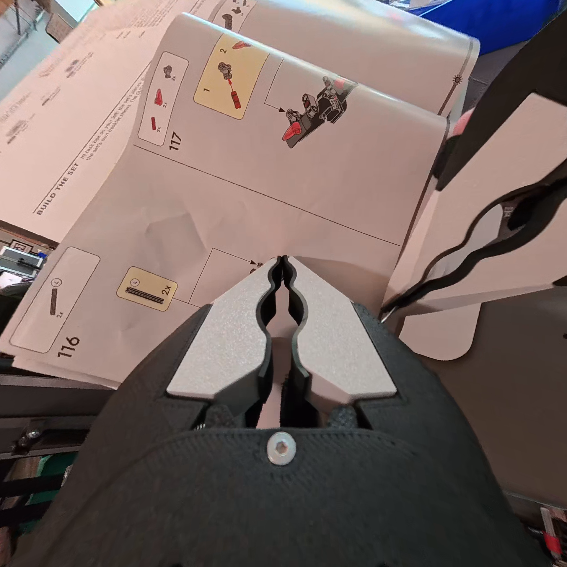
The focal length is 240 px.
| the instruction booklet at x=276, y=184 depth | 6 inches |
| the spot at pixel x=432, y=23 depth | 7 inches |
| the spot at pixel x=451, y=9 depth | 15 inches |
| the spot at pixel x=422, y=340 depth | 11 inches |
| the spot at pixel x=416, y=191 depth | 6 inches |
